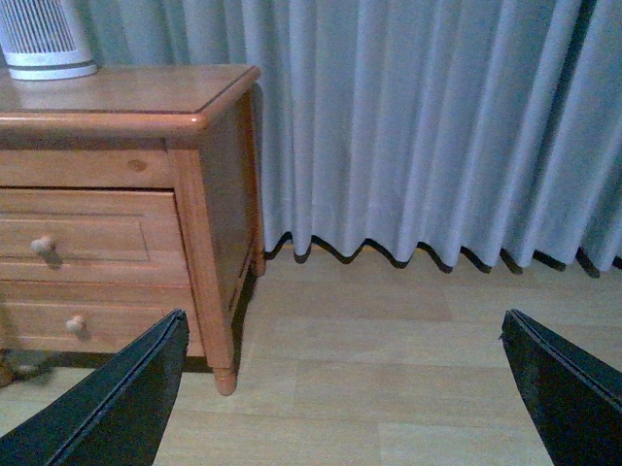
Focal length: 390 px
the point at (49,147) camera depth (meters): 0.448
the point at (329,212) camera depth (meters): 1.007
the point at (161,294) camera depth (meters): 0.562
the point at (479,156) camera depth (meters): 0.868
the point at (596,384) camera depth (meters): 0.072
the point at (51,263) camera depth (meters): 0.538
